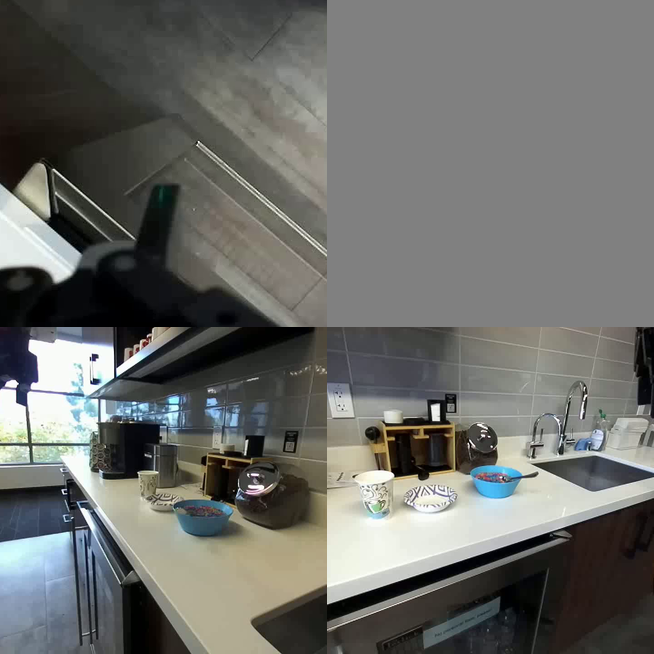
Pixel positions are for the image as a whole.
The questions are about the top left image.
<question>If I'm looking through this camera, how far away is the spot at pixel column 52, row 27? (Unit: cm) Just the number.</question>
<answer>136.0</answer>
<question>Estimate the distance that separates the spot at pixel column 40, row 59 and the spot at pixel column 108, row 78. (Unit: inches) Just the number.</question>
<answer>9.6</answer>
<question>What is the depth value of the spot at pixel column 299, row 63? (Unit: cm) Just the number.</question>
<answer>124.3</answer>
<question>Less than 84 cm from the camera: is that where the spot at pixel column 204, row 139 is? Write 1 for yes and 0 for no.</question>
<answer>0</answer>
